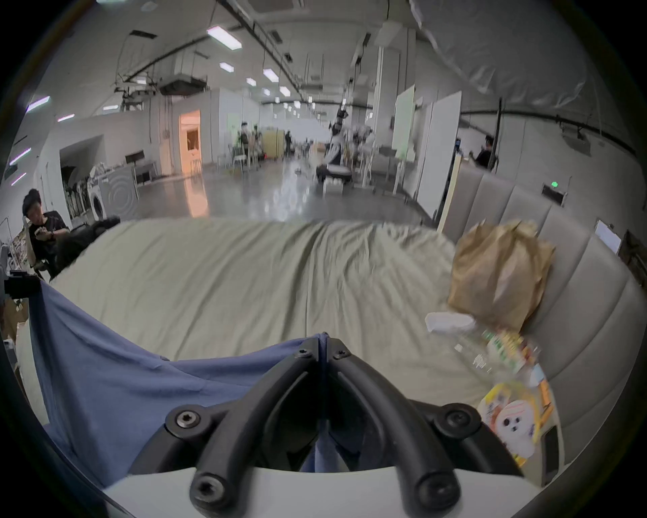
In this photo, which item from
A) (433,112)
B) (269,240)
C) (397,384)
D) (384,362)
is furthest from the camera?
(433,112)

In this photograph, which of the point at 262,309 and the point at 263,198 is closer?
the point at 262,309

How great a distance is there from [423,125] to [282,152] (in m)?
4.860

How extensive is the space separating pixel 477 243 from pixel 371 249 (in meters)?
0.344

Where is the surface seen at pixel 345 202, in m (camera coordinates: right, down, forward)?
(0.315, -0.836, 2.746)

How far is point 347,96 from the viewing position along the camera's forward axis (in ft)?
15.690

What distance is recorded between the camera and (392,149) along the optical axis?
2940 mm

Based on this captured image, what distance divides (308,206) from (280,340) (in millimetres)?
2379

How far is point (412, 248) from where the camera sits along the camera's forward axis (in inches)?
25.89

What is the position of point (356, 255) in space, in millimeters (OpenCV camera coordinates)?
(102, -11, 598)

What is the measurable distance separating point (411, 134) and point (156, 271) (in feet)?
13.513

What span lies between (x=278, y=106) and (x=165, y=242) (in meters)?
7.096

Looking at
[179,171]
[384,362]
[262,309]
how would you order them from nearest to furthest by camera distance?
[384,362] < [262,309] < [179,171]

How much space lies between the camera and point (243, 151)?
4942mm

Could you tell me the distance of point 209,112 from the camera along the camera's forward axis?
434.7cm

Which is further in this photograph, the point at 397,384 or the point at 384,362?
the point at 384,362

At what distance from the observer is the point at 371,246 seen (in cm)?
65.4

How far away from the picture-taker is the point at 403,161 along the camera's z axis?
10.404 ft

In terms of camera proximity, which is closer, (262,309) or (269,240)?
(262,309)

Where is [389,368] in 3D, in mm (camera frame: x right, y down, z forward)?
(119, 198, 298)

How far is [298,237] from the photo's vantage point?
0.667m

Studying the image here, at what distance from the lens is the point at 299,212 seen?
93.45 inches

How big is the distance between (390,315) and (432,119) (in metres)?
3.231
